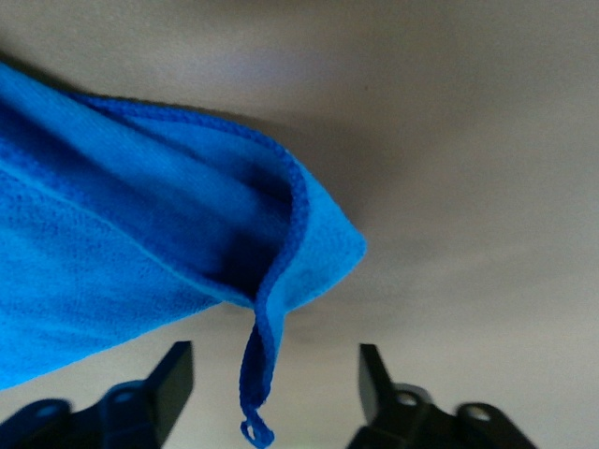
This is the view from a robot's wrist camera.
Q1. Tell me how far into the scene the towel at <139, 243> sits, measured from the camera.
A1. 5.3 inches.

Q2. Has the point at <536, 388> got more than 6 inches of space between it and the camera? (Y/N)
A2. Y.

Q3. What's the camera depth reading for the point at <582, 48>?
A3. 4.1 inches.

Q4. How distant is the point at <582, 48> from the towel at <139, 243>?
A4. 6.2 inches.

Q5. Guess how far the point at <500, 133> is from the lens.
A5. 4.8 inches.

